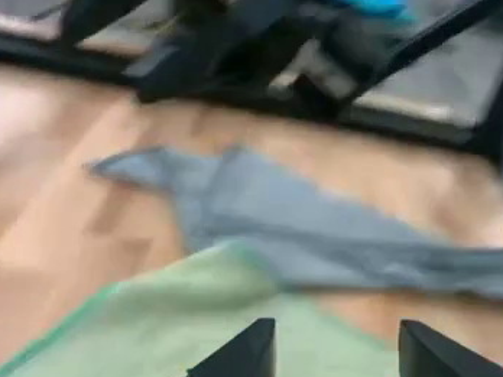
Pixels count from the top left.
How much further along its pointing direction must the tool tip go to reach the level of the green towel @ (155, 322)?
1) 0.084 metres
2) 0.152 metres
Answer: 2
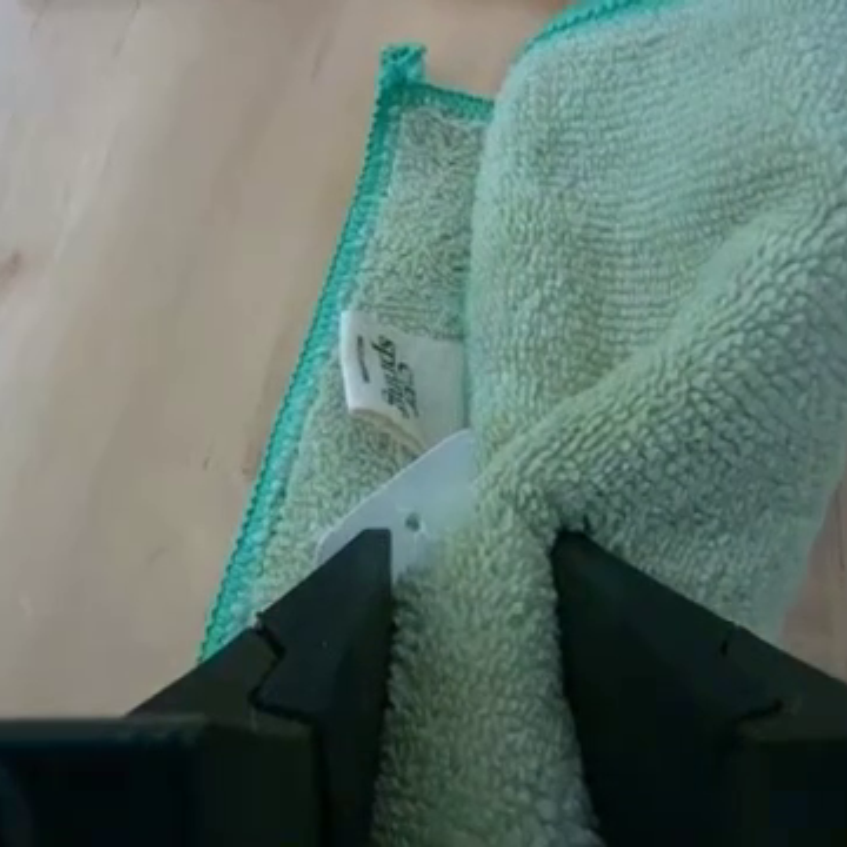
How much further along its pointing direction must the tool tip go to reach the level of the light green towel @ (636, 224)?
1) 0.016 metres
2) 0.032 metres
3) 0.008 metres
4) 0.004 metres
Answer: 2
